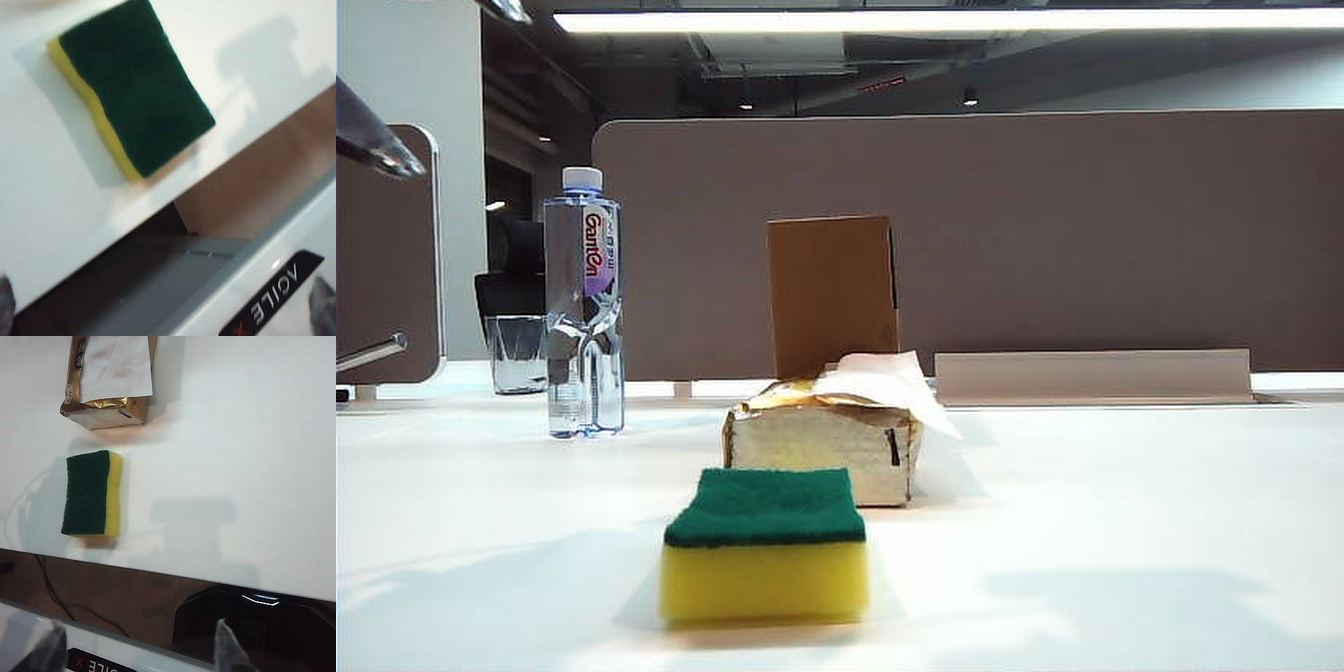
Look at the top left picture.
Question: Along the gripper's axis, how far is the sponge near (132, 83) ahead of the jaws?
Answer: 0.182 m

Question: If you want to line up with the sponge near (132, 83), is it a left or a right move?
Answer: left

